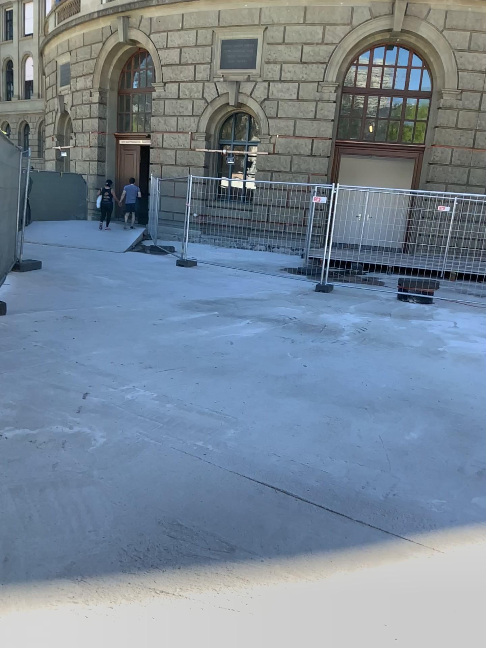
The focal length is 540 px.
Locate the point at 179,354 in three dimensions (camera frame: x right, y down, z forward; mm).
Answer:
(-580, 291, 4895)

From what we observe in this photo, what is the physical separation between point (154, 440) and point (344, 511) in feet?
3.77

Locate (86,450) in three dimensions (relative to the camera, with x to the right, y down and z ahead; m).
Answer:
(-0.85, 0.69, 2.91)

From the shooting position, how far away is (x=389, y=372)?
495 cm

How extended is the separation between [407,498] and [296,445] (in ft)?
2.39

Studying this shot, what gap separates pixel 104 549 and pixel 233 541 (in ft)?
1.69

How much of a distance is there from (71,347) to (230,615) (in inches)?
132

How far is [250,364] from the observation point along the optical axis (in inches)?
188

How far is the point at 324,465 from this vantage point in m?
3.00

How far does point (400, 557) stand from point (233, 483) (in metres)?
0.85

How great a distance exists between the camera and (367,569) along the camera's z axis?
2160 millimetres

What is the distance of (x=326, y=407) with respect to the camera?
392cm

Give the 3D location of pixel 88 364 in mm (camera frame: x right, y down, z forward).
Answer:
(-1251, 341, 4367)

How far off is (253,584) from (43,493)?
1.07 meters

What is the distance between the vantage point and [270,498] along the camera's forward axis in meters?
2.59

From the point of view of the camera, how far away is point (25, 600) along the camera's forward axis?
5.96 feet

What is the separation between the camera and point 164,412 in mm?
3545

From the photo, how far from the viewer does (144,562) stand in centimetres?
207
